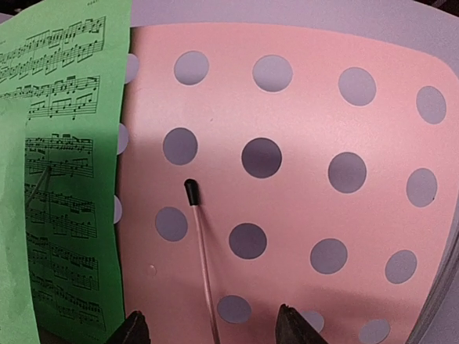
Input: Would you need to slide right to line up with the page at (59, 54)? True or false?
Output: False.
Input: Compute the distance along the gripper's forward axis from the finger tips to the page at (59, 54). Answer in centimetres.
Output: 11.8cm.
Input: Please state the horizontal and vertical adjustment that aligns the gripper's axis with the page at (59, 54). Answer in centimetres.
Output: Left 10.8cm and up 10.7cm.
